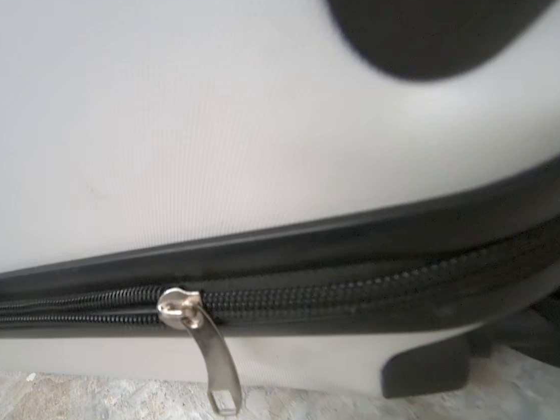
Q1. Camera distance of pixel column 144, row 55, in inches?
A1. It's roughly 2.3 inches from the lens.

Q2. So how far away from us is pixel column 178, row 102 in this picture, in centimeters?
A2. The depth is 6.2 centimeters.

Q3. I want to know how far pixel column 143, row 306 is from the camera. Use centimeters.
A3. 9.0 centimeters.

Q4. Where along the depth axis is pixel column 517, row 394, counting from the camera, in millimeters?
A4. Looks like 159 millimeters.

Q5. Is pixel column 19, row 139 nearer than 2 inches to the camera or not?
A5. No

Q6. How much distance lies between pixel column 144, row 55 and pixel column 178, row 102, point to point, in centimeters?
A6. Approximately 0.9 centimeters.

